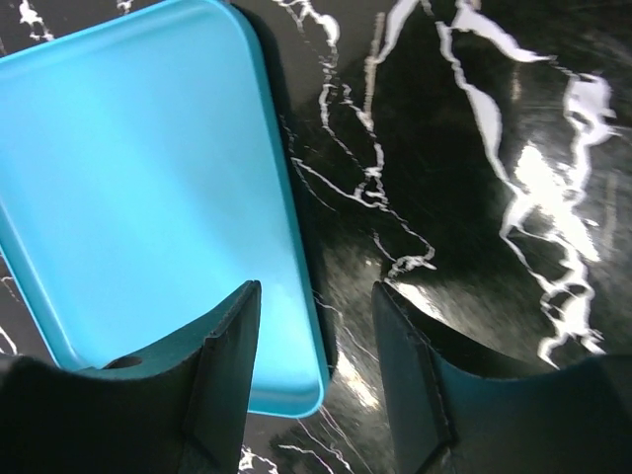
**Question:** From the camera, how far is the spot at pixel (558, 181), in cm? A rough figure will do.
**Answer:** approximately 12 cm

**Question:** Range to the spot at pixel (117, 192), in cm? A rough figure will do.
**Answer:** approximately 18 cm

**Question:** Need depth of the lid seen at (149, 189) from the camera. In cm, please. A rough figure will do.
**Answer:** approximately 18 cm

**Question:** Find the real distance, not the image one, between the lid seen at (149, 189) and the spot at pixel (277, 417). In cm, please. A rough figure will do.
**Answer:** approximately 14 cm

**Question:** How far is it from the spot at pixel (383, 84) over to the spot at pixel (500, 292), in cm? A rough figure will do.
**Answer:** approximately 9 cm

